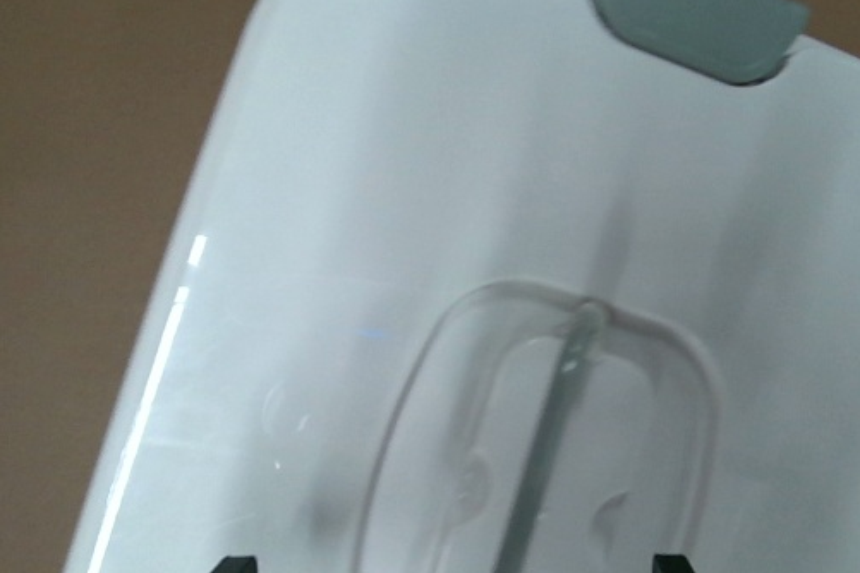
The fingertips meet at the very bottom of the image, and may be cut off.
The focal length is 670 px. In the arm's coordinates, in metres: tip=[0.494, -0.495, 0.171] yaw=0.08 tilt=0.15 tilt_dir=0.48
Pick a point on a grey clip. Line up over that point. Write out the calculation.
Grey clip: at (670, 4)
Going straight down, the gripper lands at: (444, 506)
Offset right in the image ≈ 0.079 m
Offset up in the image ≈ 0.165 m
Image right, in the arm's axes = (cos(yaw), sin(yaw)) = (cos(0.08), sin(0.08)) = (0.997, 0.080)
Image up, in the arm's axes = (-sin(yaw), cos(yaw)) = (-0.080, 0.997)
Move = offset right × image right + offset up × image up = 0.079 × (0.997, 0.080) + 0.165 × (-0.080, 0.997) = (0.066, 0.171) m
New position = tip + move = (0.494, -0.495) + (0.066, 0.171) = (0.560, -0.324) m
Length of the move = √(0.066² + 0.171²) = 0.183 m
Lined up to begin with (within 0.02 m)? 0.183 ≥ 0.02, so no
